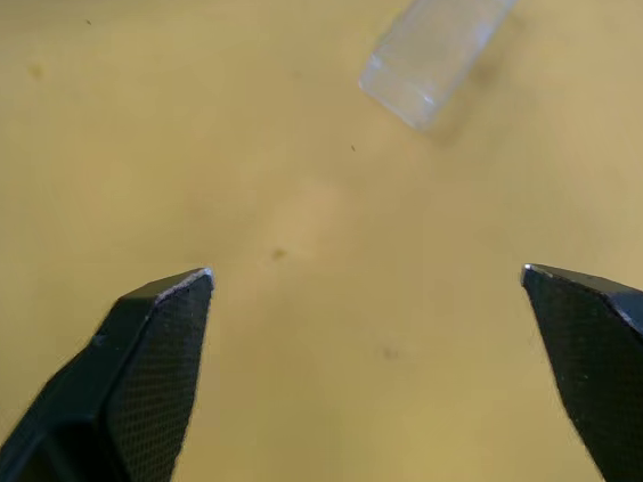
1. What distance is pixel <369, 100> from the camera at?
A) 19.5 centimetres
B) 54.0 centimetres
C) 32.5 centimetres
A
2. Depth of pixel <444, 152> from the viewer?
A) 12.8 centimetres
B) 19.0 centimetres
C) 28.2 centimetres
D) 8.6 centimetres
B
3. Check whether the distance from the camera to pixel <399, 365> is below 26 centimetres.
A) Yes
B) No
A
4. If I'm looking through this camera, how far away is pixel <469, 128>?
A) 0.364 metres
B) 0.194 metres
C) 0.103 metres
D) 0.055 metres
B
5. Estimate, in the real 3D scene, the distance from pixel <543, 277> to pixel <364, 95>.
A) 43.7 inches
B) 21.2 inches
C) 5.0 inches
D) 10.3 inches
C
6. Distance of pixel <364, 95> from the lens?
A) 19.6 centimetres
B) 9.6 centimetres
A
